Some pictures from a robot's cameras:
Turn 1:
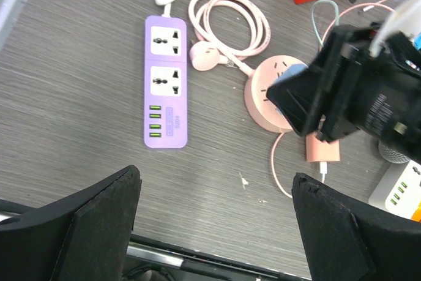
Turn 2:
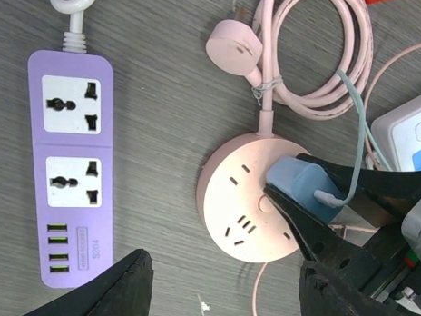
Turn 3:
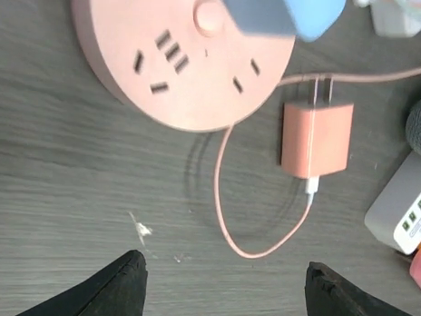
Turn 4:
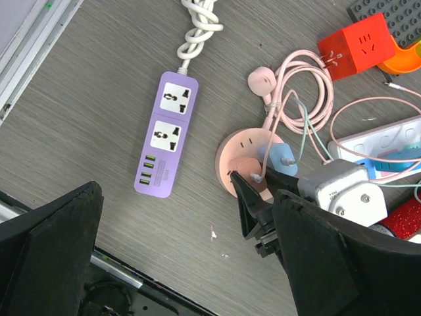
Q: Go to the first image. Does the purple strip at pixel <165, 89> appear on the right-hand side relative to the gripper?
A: Nope.
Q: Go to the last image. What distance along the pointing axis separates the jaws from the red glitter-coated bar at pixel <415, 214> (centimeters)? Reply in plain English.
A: Projected onto the approach axis, the distance from the fingertips to the red glitter-coated bar at pixel <415, 214> comes to 12 centimetres.
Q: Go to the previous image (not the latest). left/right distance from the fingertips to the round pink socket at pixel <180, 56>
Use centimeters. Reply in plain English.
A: Centering the tool tip on the round pink socket at pixel <180, 56> calls for a sideways translation of 2 centimetres left.
